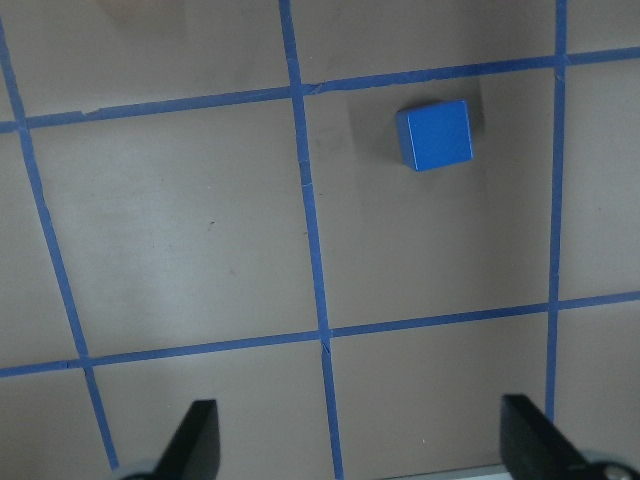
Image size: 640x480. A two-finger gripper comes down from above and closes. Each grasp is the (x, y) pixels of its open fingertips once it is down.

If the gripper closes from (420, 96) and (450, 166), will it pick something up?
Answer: Yes

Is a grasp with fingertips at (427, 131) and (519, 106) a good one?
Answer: No

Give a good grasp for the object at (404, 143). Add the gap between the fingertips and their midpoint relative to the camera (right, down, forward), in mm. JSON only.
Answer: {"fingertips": [[379, 135], [479, 130]], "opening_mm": 88, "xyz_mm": [93, -93, 403]}

